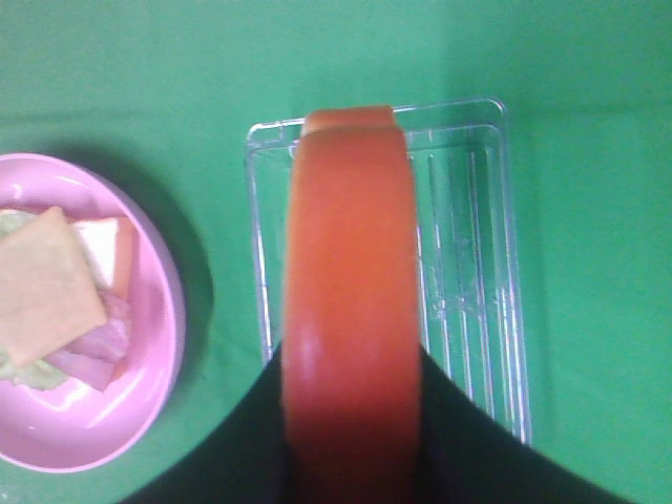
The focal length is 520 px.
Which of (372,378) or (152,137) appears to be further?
(152,137)

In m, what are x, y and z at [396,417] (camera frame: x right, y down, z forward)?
(0.009, 0.026, 0.075)

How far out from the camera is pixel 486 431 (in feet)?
0.254

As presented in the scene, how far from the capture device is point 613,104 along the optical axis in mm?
275

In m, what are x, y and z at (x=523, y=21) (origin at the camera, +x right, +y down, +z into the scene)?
(0.100, -0.113, 0.283)

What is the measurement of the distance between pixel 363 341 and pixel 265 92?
273 millimetres

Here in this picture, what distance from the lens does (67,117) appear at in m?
0.361

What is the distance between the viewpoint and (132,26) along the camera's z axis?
343mm

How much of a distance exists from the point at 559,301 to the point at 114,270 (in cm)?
26.7

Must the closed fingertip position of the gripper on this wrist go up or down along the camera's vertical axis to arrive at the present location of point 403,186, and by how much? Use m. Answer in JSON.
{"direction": "up", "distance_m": 0.039}

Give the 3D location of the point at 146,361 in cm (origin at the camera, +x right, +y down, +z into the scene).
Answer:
(-12.7, 8.6, 35.4)

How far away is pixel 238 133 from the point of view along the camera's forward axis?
0.330 meters

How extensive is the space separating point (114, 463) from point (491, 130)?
13.21 inches

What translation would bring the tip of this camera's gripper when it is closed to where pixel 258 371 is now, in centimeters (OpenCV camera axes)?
(-5.0, 5.8, 21.8)

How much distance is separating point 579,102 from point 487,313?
123 millimetres

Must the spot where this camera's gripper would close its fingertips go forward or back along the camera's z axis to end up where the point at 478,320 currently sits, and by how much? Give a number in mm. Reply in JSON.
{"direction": "forward", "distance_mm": 179}

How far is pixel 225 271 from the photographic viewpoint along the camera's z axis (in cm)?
34.0

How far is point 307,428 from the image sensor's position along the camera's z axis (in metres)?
0.075

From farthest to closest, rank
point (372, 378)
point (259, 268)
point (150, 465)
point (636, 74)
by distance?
1. point (150, 465)
2. point (259, 268)
3. point (636, 74)
4. point (372, 378)

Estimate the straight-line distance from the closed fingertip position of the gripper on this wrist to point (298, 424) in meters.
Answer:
0.045

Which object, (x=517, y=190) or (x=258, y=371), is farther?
(x=258, y=371)

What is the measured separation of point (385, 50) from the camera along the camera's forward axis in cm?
30.2

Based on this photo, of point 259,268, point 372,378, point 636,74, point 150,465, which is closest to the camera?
point 372,378

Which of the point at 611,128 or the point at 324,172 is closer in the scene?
the point at 324,172

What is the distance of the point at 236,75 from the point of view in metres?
0.327

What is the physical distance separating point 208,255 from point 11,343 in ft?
0.474

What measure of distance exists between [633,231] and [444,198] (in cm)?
9.8
